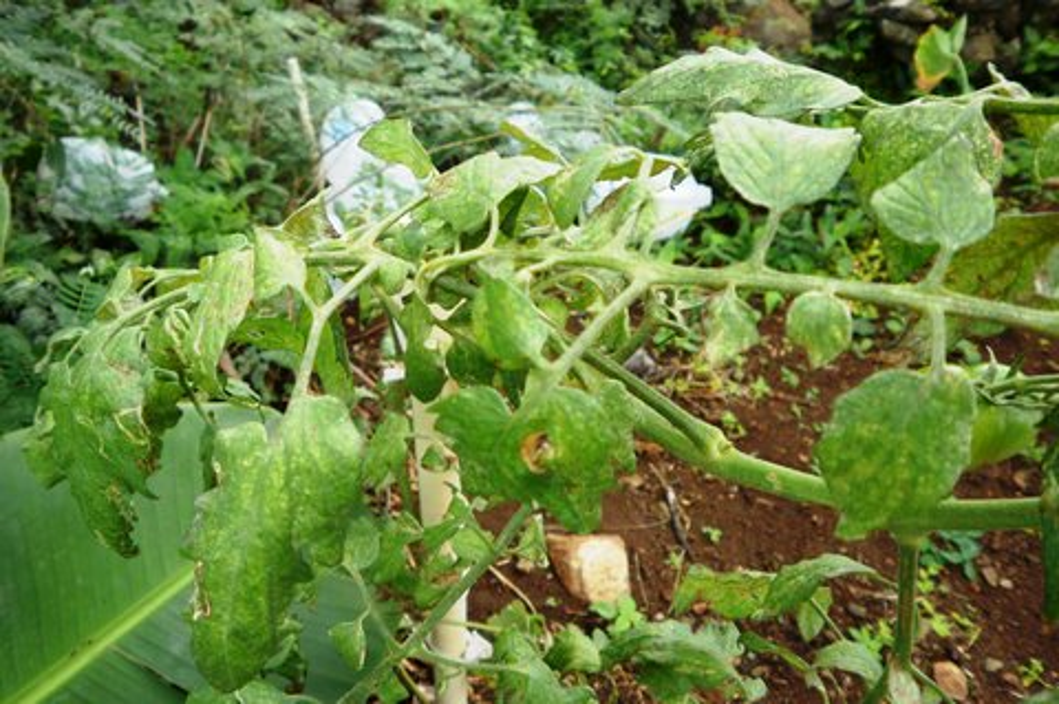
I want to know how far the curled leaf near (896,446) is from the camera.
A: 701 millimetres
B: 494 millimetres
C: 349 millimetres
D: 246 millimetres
B
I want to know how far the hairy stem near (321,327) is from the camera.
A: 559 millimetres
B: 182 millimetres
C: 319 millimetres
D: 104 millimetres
A
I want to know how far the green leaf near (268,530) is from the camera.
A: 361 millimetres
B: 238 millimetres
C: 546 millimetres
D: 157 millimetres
C
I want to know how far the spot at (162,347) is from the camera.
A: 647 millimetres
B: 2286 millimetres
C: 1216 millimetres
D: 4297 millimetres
A
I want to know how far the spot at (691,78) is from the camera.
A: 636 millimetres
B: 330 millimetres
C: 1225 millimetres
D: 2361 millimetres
A
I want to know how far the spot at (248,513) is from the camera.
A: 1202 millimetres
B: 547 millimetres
B
